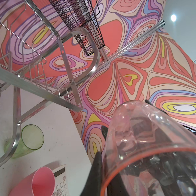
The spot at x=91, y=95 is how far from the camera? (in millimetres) 911 mm
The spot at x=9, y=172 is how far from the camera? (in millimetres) 355 mm
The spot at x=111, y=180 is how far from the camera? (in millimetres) 64 mm
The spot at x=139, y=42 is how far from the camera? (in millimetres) 847 mm
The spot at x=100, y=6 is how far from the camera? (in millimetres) 531 mm
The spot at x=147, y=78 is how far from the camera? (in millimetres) 785 mm
